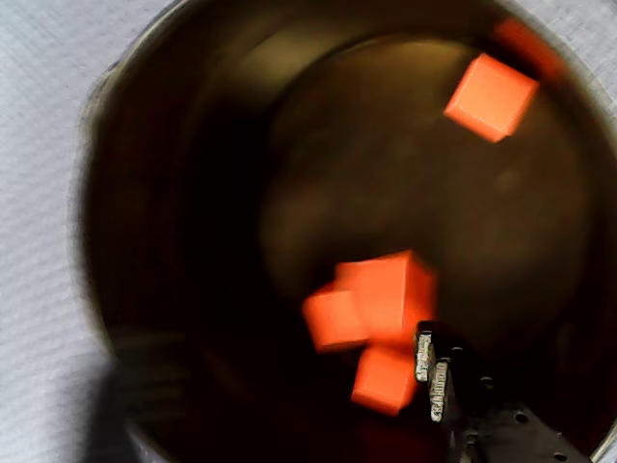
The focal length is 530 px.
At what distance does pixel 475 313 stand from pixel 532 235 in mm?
44

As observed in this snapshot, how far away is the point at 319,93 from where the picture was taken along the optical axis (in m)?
0.234

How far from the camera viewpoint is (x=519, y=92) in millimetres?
188

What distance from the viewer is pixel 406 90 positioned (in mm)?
218

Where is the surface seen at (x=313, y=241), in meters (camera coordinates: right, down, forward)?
(-0.016, 0.006, 0.254)

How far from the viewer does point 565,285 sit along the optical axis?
0.206m

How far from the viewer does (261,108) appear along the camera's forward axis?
0.236 meters

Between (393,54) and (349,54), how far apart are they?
0.82 inches

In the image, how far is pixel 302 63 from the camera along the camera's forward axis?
0.746ft

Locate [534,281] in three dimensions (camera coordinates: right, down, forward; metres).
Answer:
(0.080, 0.022, 0.212)

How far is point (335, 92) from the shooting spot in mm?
231

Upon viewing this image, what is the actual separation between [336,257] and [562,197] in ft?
0.355

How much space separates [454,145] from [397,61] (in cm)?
4.3

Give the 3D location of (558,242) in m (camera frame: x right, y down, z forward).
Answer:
(0.088, 0.006, 0.204)

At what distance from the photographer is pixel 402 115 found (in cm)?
22.1

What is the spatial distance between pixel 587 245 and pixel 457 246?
58 mm

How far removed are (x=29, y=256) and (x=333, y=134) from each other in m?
0.259

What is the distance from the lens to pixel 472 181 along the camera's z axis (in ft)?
0.705
